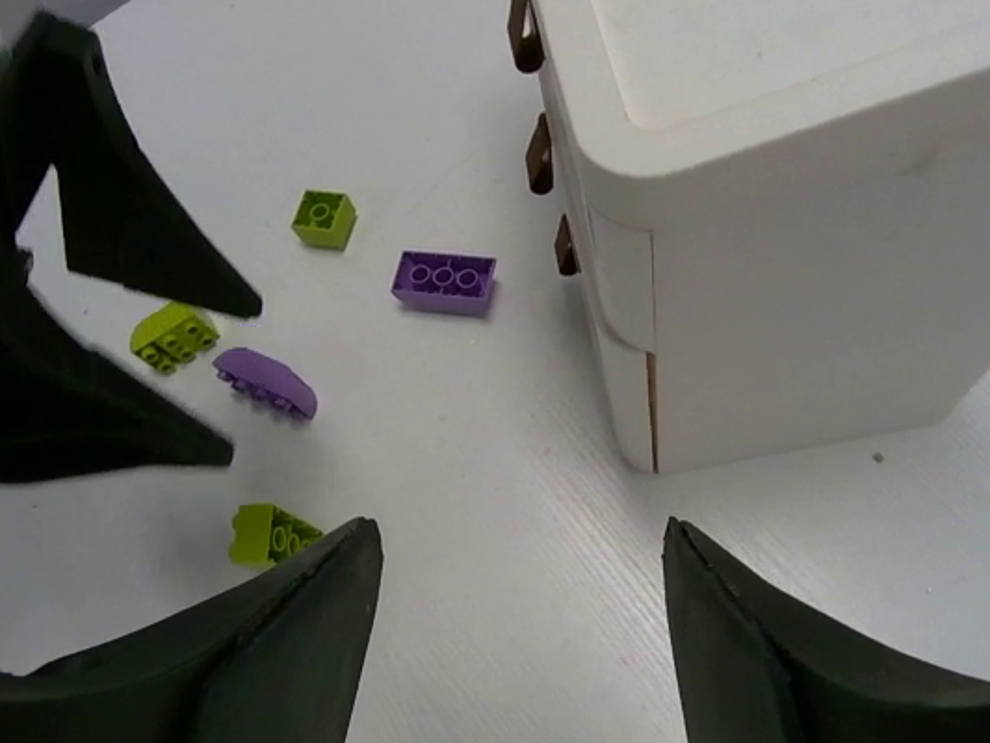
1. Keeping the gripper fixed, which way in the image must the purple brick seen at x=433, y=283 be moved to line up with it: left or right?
right
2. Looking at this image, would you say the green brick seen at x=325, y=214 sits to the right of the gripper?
nope
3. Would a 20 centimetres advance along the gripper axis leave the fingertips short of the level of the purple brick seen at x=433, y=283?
yep
